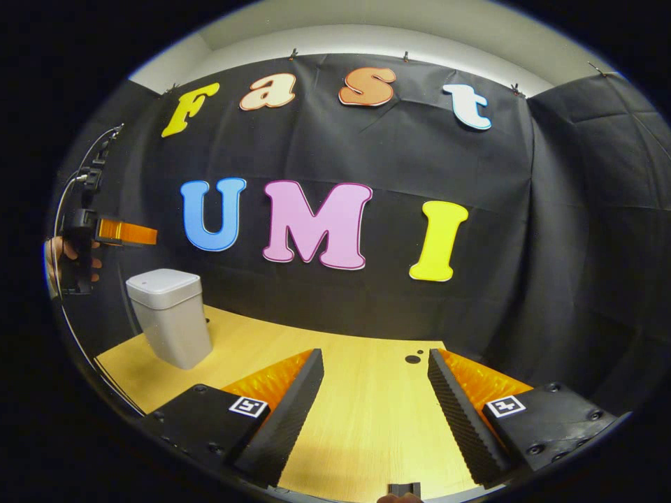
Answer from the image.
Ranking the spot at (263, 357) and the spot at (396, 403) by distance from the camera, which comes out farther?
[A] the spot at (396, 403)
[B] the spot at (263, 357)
B
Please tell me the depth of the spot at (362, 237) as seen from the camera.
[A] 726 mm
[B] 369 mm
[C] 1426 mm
A
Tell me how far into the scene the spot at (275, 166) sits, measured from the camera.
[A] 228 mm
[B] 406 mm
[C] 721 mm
C
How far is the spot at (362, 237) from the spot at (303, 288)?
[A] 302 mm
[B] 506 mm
A
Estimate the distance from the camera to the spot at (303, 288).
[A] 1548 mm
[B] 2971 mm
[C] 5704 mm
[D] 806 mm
D
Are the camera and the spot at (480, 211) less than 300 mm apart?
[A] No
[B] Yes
A
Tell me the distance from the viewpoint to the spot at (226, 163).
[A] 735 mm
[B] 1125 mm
A
